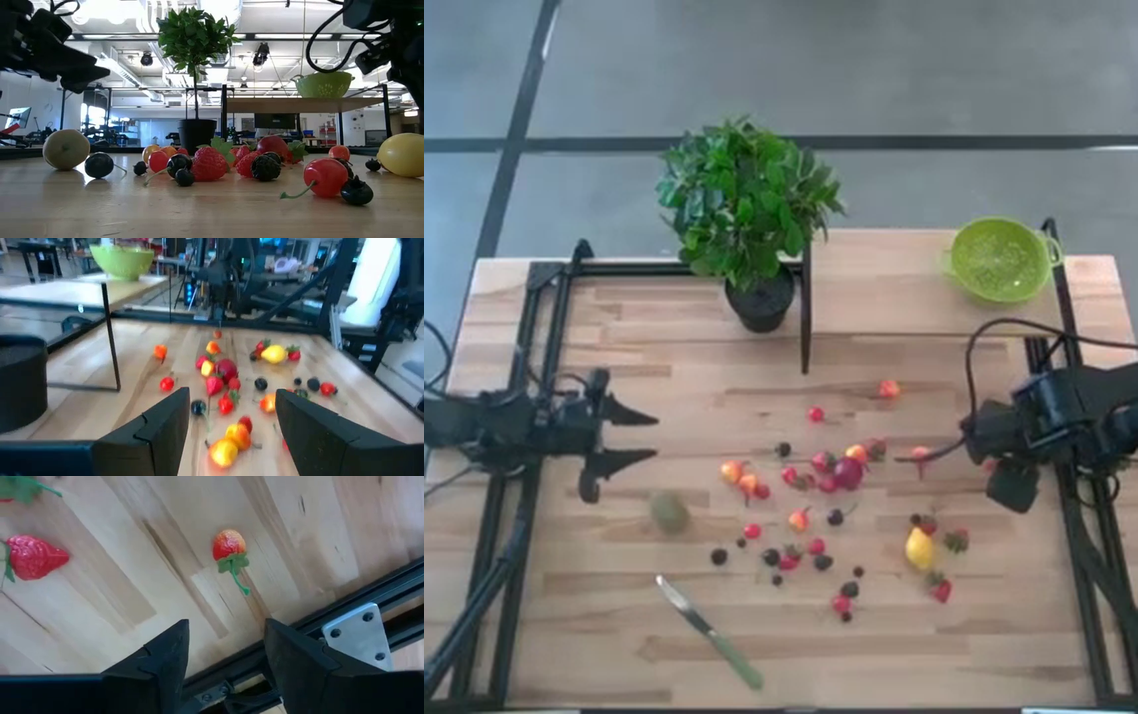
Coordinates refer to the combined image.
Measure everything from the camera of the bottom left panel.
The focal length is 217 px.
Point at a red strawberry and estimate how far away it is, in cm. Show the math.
Location: (36, 555)
Endpoints: (37, 538), (37, 578)
Span in pixels = 578 - 538 = 40 px
Real span ≈ 2.8 cm
Depth = focal length * real span / span in pixels = 217 * 2.8 / 40 = 15.2 cm
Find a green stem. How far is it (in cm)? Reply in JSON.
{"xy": [236, 578], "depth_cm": 18.5}
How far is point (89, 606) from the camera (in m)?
0.189
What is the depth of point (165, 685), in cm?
6.9
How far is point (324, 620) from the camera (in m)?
0.195
